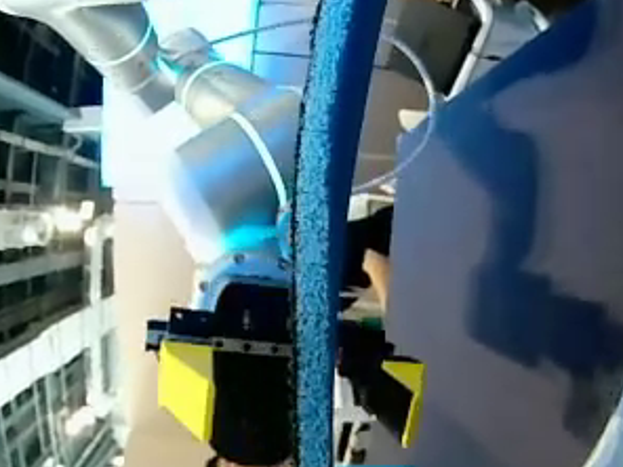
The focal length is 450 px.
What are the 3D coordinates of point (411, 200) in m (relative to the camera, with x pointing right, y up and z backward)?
(0.203, 0.070, -0.895)

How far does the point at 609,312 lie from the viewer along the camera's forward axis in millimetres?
306

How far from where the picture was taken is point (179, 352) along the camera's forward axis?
206 millimetres

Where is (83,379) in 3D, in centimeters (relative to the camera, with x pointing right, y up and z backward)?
(-415.9, -248.4, -697.2)

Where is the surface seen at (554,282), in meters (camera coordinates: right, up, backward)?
(0.240, -0.041, -0.393)

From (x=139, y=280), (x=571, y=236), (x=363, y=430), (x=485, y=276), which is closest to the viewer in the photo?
(x=571, y=236)

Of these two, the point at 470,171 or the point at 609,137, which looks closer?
the point at 609,137

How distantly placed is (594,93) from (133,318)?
2.423 metres

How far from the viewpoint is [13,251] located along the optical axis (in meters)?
5.464

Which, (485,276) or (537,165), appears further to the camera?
(485,276)

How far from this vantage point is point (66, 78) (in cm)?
632.7

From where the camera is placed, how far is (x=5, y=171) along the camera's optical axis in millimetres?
5315

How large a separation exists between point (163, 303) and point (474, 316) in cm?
204.5

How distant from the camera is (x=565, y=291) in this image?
0.374 metres

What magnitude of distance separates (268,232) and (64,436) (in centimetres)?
798.7

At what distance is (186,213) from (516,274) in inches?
14.12

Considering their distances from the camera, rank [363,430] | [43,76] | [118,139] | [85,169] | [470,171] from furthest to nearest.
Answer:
[85,169] > [43,76] > [118,139] > [363,430] > [470,171]

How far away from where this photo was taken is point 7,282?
5.319 m

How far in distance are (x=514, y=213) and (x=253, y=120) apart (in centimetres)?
31.4

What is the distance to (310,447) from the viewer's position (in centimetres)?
6.3

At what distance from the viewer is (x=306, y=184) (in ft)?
0.210

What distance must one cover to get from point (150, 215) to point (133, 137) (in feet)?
1.778

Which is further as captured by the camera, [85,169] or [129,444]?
[85,169]
